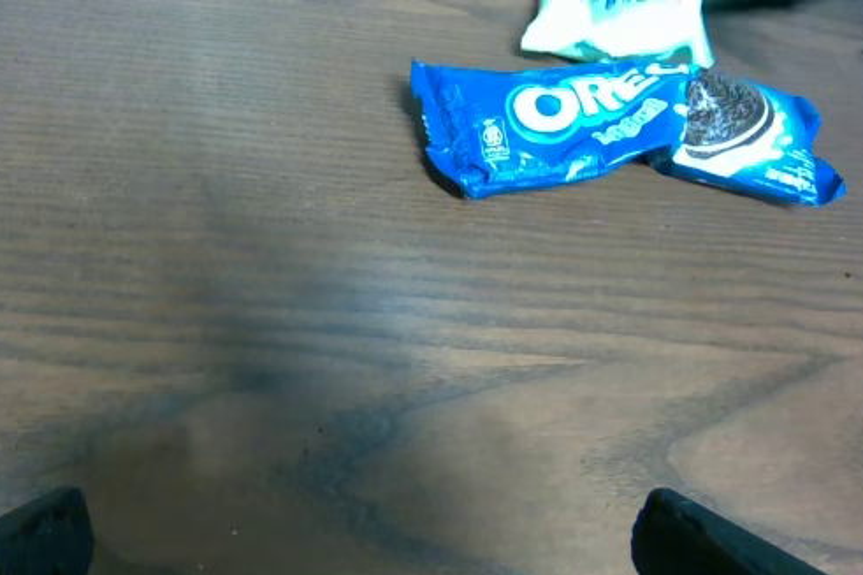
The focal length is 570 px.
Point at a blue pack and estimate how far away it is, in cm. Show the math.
Pixel: (536, 129)
Edge pixels: (426, 129), (684, 129)
Apparent size = 684 - 426 = 258 px
Real size ≈ 10.6 cm
Distance = focal length · real size / apparent size = 570 · 10.6 / 258 = 23.4 cm
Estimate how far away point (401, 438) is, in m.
0.182
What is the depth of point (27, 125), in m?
0.206
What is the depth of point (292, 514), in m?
0.167
